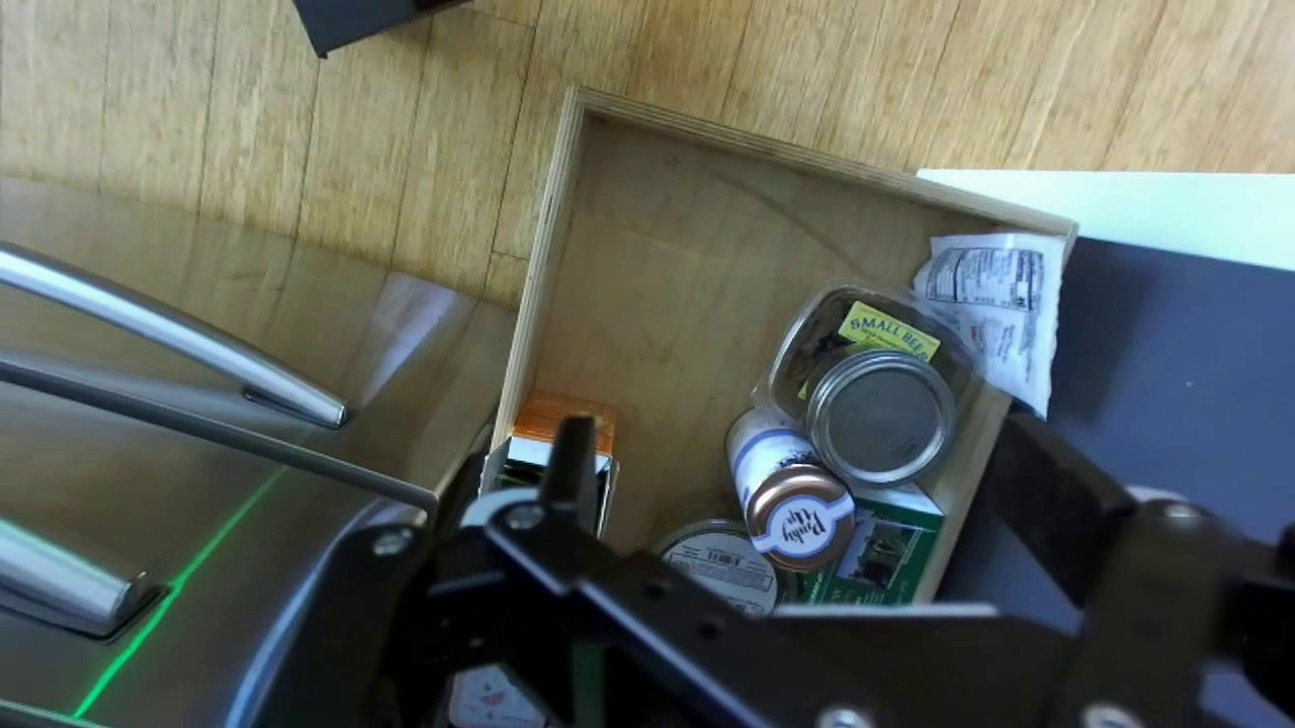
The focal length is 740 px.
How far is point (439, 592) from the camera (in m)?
0.108
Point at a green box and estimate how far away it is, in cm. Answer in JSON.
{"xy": [874, 577], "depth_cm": 52.5}
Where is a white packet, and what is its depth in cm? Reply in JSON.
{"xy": [991, 274], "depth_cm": 47.3}
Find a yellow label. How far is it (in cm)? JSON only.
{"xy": [874, 330], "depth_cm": 50.0}
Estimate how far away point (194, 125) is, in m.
1.029
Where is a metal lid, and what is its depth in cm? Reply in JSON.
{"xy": [878, 418], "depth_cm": 45.4}
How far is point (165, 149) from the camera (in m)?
1.036
